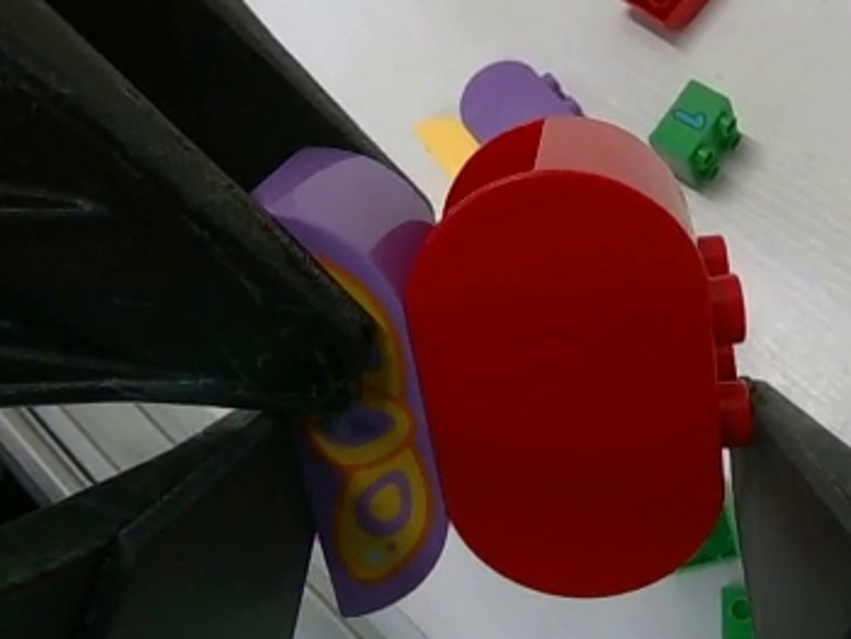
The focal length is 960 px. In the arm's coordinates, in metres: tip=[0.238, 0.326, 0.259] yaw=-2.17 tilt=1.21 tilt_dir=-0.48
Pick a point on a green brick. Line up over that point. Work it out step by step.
Green brick: pixel (696, 134)
Going straight down, the gripper lands at: (526, 402)
Gap right in the picture ~ -0.005 m, after correcting for the viewing angle (in raw pixels, the point is right of the landing spot)
Gap up in the picture ~ 0.146 m
Picture right, in the arm's axes = (cos(yaw), sin(yaw)) = (cos(-2.17), sin(-2.17)) = (-0.564, -0.826)
Picture up, in the arm's axes = (-sin(yaw), cos(yaw)) = (0.826, -0.564)
Move = gap right * picture right + gap up * picture up = -0.005 * (-0.564, -0.826) + 0.146 * (0.826, -0.564) = (0.123, -0.078) m
New position = tip + move = (0.238, 0.326) + (0.123, -0.078) = (0.361, 0.248) m
Distance to move = sqrt(0.123**2 + (-0.078)**2) = 0.146 m
Lined up already (within 0.02 m)? 0.146 >= 0.02, so no
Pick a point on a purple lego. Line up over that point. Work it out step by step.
Purple lego: pixel (351, 207)
Going straight down, the gripper lands at: (526, 402)
Gap right in the picture ~ -0.013 m
Gap up in the picture ~ 0.020 m
Picture right, in the arm's axes = (cos(yaw), sin(yaw)) = (cos(-2.17), sin(-2.17)) = (-0.564, -0.826)
Picture up, in the arm's axes = (-sin(yaw), cos(yaw)) = (0.826, -0.564)
Move = gap right * picture right + gap up * picture up = -0.013 * (-0.564, -0.826) + 0.020 * (0.826, -0.564) = (0.024, -0.001) m
New position = tip + move = (0.238, 0.326) + (0.024, -0.001) = (0.262, 0.325) m
Distance to move = sqrt(0.024**2 + (-0.001)**2) = 0.024 m
Lined up already (within 0.02 m)? 0.024 >= 0.02, so no
